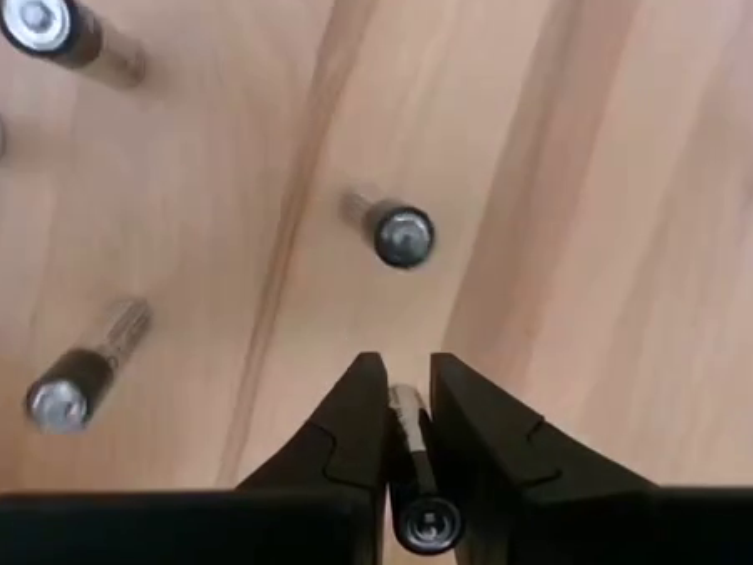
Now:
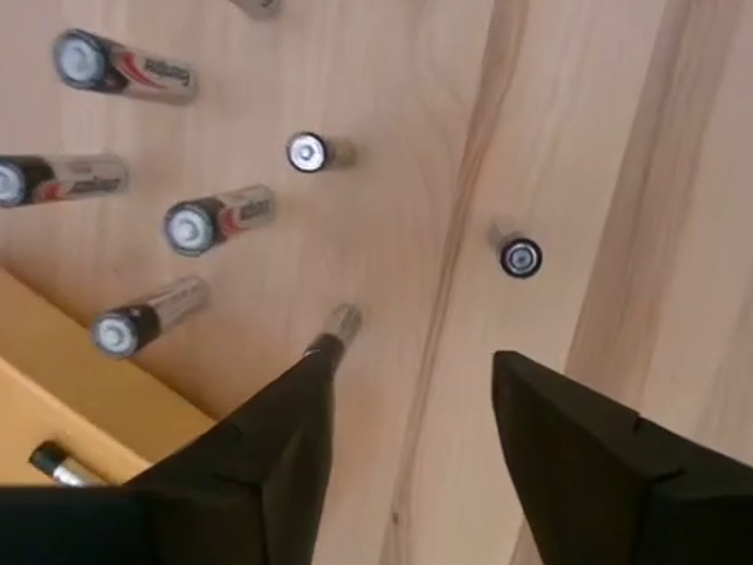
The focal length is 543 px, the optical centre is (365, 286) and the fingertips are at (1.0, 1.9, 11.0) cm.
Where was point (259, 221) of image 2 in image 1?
out of view
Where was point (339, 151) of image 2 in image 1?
[114, 45]
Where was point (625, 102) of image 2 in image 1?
[521, 44]
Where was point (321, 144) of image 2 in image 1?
[67, 5]
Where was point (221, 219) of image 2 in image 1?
out of view
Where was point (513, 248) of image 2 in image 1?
[392, 223]
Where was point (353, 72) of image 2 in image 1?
out of view
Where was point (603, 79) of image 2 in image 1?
[498, 8]
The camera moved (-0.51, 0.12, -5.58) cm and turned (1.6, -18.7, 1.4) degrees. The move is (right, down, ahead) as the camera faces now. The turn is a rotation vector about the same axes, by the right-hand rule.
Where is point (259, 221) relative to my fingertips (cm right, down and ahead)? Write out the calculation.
Match in image 1: out of view, so can't triangulate
Depth by eye: about 17.7 cm
Right of the camera = (x - centre x) * depth / focal length = (259 - 365) * 17.7 / 543 = -3.5 cm
Down from the camera = (y - centre y) * depth / focal length = (221 - 286) * 17.7 / 543 = -2.1 cm
From the fingertips = (right, down, depth) - fingertips = (-3.5, -2.1, 17.7) - (1.0, 1.9, 11.0) = (-4.5, -4.0, 6.7) cm
Between the fingers? no
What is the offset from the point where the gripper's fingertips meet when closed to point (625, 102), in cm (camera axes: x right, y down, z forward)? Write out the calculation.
Match in image 1: (521, 44)
Lens distortion: small
With the camera's turn undone = (521, 44) rotated by (-1.6, 18.7, -1.4) degrees = (730, 17)
Parallax in x = 730 - 625 = 105 px
Pixels from centre = 730 - 365 = 365 px
Depth = (focal length * move right - pixels from centre * move ahead) / parallax = (543 * (-0.51) - 365 * (-5.58)) / 105 = (-276.93 - (-2036.7)) / 105 = 1759.77 / 105 = 16.8 cm
Right of the camera = (x - centre x) * depth / focal length = (625 - 365) * 16.8 / 543 = 8.0 cm
Down from the camera = (y - centre y) * depth / focal length = (102 - 286) * 16.8 / 543 = -5.7 cm
From the fingertips = (right, down, depth) - fingertips = (8.0, -5.7, 16.8) - (1.0, 1.9, 11.0) = (7.0, -7.6, 5.8) cm
Between the fingers? no
